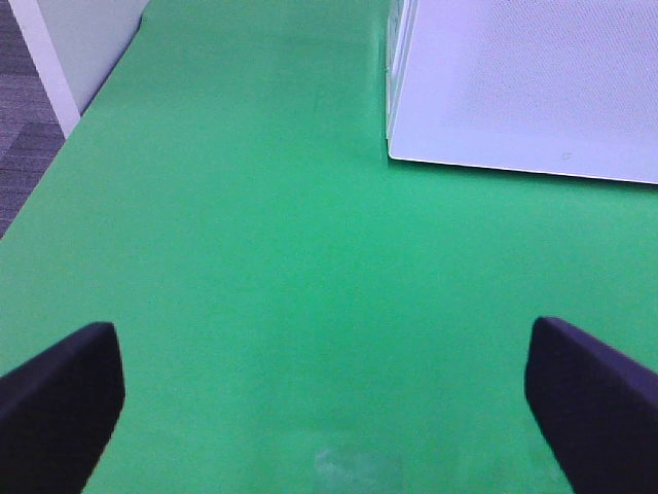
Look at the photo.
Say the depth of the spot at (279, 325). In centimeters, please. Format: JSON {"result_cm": 41.8}
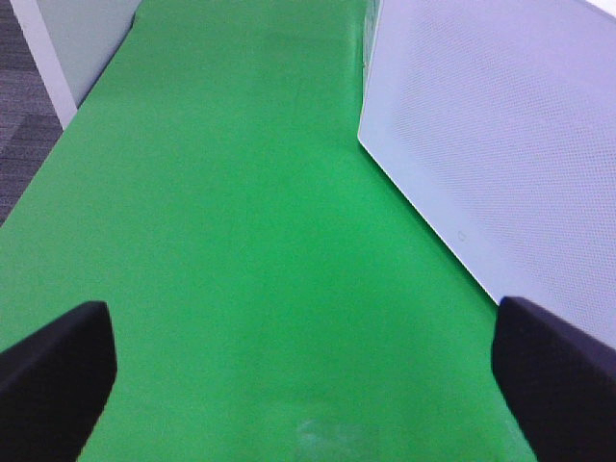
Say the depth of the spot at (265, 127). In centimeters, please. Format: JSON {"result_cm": 58.9}
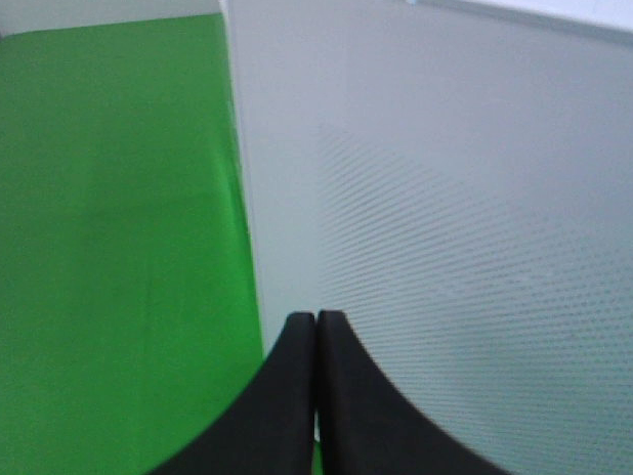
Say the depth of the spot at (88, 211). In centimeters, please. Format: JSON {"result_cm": 53.5}
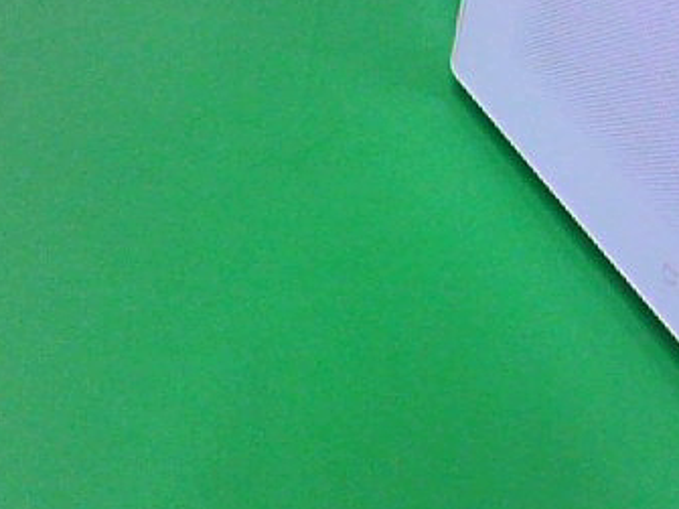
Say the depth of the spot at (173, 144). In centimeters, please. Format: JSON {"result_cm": 52.8}
